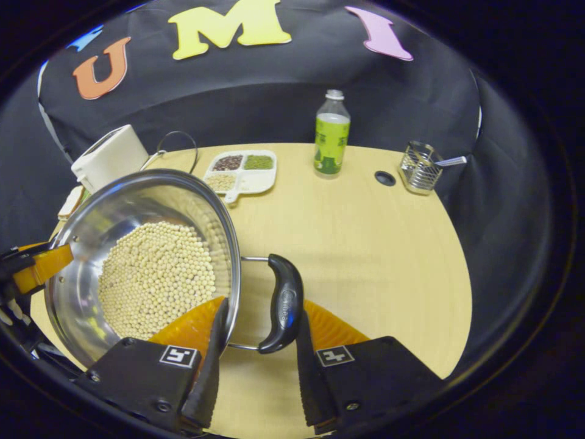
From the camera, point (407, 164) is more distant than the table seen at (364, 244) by 9 cm.
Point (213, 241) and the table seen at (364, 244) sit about 25 cm from each other.
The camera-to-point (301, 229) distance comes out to 34 cm.
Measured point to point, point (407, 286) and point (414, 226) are 14 cm apart.
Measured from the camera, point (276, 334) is 10 cm away.
